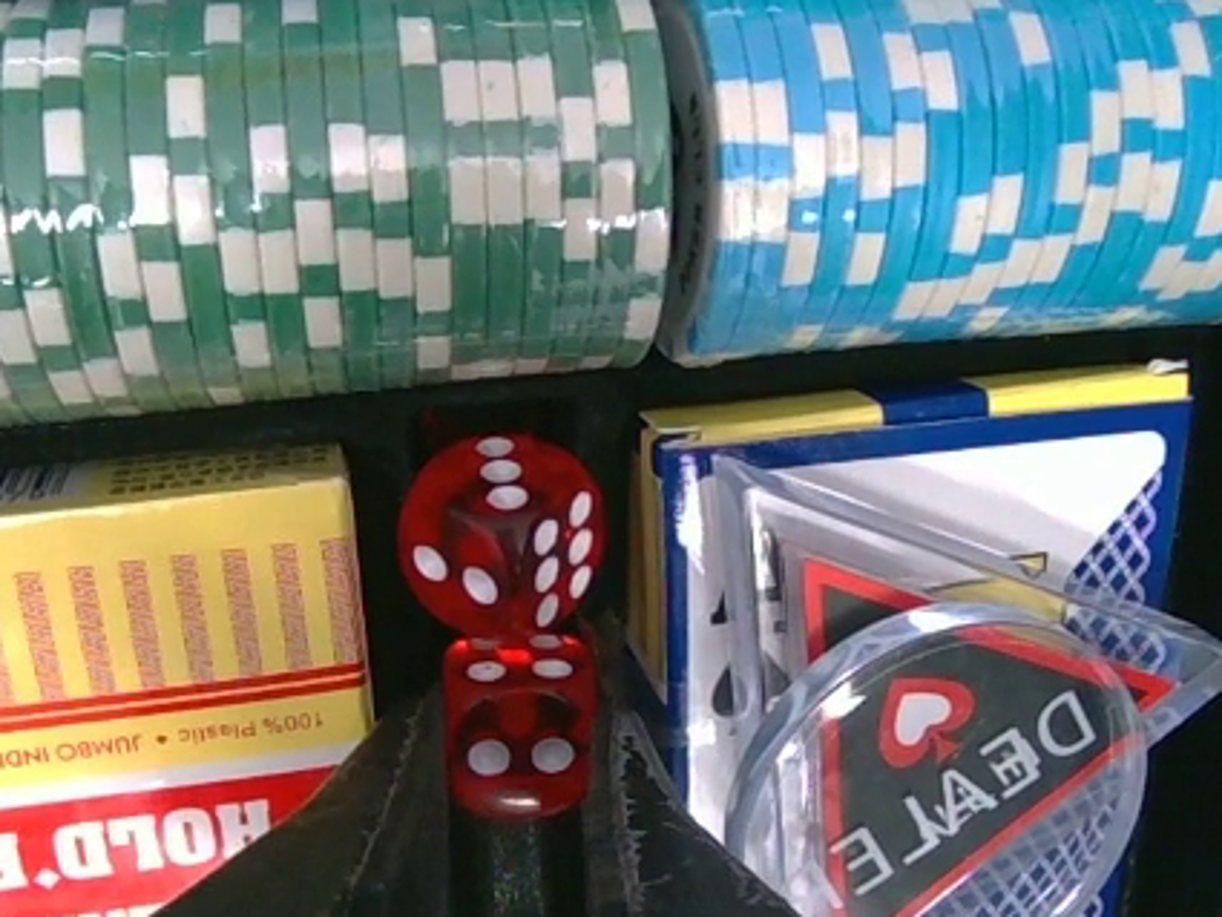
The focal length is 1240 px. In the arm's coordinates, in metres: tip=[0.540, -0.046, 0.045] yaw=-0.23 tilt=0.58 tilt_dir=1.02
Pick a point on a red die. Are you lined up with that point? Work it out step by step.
Red die: at (516, 682)
Where the gripper would land: (516, 725)
Error right in the picture ≈ -0.001 m
Error up in the picture ≈ 0.008 m
Picture right, in the arm's axes = (cos(yaw), sin(yaw)) = (cos(-0.23), sin(-0.23)) = (0.974, -0.228)
Picture up, in the arm's axes = (-sin(yaw), cos(yaw)) = (0.228, 0.974)
Move = error right · picture right + error up · picture up = -0.001 · (0.974, -0.228) + 0.008 · (0.228, 0.974) = (0.001, 0.008) m
Goal = tip + move = (0.540, -0.046) + (0.001, 0.008) = (0.541, -0.038) m
Distance to move = √(0.001² + 0.008²) = 0.008 m
Lined up (within 0.02 m)? 0.008 < 0.02, so yes
